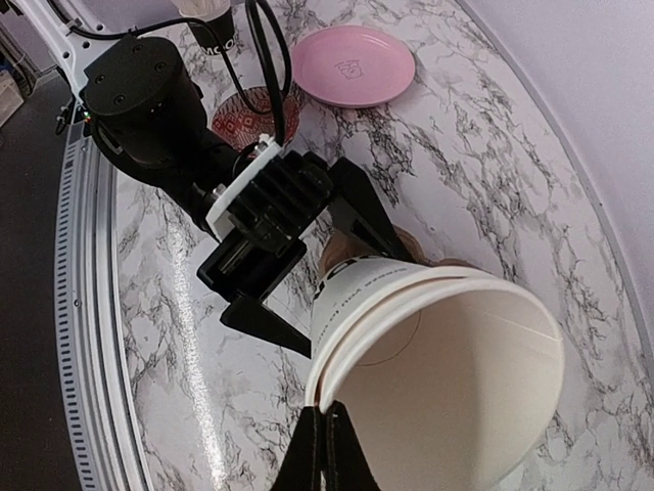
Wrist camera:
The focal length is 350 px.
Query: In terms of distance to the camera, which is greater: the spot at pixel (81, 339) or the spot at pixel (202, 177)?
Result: spot at pixel (81, 339)
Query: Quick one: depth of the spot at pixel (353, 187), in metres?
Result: 0.207
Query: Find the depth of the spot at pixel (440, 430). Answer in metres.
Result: 0.135
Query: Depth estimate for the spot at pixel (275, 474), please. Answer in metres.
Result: 0.339
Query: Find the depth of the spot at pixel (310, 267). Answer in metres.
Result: 0.420
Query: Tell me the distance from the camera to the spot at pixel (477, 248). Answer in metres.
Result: 0.419
